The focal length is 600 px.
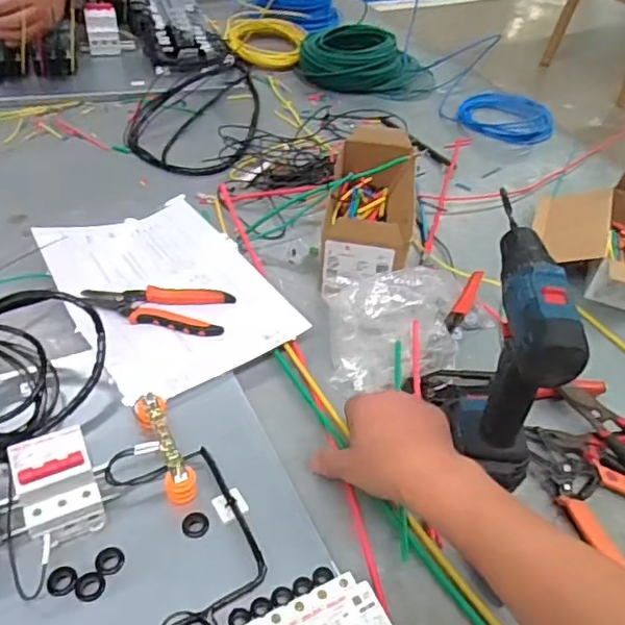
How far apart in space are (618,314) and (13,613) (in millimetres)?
747

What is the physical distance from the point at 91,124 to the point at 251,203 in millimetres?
330

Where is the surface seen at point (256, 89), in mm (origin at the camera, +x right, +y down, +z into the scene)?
(-103, -413, 1110)

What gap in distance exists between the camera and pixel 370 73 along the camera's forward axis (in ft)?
3.684

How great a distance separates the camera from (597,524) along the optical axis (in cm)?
53.7

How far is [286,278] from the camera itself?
75.7 cm

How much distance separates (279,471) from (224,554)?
0.295 feet

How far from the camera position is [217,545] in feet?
1.624

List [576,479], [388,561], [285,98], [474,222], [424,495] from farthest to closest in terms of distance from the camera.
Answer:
[285,98] → [474,222] → [576,479] → [388,561] → [424,495]

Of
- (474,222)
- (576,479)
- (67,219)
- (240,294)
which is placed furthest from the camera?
(474,222)

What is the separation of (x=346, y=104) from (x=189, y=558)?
83.3cm

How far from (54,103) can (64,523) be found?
78.5 centimetres

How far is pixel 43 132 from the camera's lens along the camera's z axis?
0.943 metres

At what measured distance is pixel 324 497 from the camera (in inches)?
21.10

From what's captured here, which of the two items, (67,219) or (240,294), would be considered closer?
(240,294)

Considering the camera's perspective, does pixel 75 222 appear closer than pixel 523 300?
No

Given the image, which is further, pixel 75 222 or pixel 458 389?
pixel 75 222

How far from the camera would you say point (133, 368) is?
60.7 cm

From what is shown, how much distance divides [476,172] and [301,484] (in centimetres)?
64.7

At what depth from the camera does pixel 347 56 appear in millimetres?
1097

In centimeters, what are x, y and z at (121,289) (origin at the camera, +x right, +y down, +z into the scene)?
(-22.5, -2.8, 70.7)

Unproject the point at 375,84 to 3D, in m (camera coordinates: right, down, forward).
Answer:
(0.121, -0.436, 1.151)

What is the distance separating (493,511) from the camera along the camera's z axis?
41.3 cm
